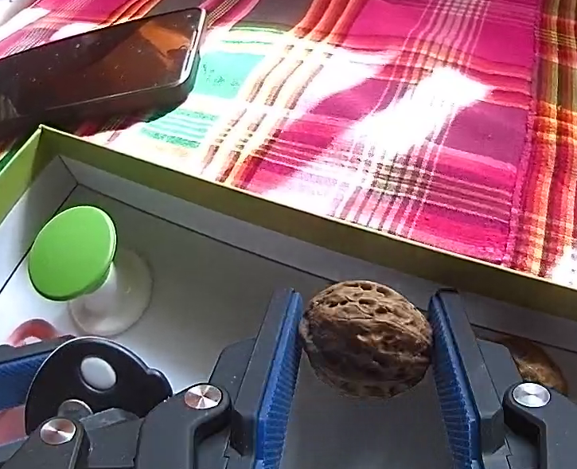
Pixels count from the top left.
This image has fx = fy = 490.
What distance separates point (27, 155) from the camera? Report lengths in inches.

7 in

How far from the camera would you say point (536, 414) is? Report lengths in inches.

3 in

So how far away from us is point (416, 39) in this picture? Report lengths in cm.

22 cm

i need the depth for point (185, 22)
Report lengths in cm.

24 cm

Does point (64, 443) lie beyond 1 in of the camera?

yes

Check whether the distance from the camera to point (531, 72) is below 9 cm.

no

